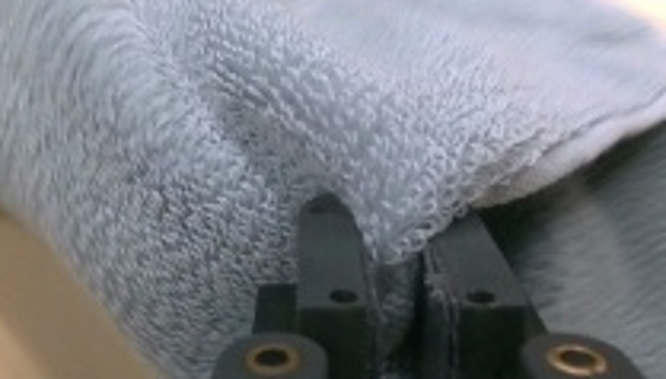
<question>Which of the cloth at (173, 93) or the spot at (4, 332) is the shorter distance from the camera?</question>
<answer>It's the cloth at (173, 93).</answer>
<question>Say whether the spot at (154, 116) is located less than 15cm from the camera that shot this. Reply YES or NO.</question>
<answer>YES</answer>
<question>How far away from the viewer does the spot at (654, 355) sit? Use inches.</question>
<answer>It's about 7.2in away.</answer>
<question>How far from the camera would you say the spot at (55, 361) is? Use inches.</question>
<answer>9.1in or so.</answer>
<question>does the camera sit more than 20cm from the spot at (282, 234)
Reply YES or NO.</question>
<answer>NO</answer>
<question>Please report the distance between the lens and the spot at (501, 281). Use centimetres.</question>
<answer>About 8.1cm from the camera.</answer>
